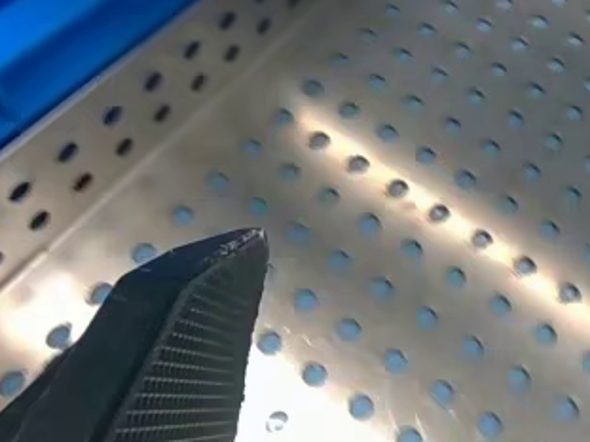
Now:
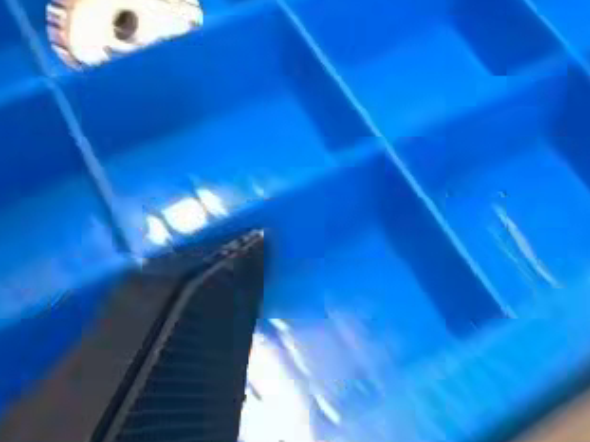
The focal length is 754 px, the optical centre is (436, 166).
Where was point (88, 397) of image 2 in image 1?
on the gripper
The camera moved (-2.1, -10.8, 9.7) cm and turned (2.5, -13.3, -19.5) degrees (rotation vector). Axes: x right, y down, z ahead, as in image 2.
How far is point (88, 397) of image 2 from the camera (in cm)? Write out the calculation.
In image 1: it moves with the camera, so can't triangulate
Depth ≈ 6.3 cm
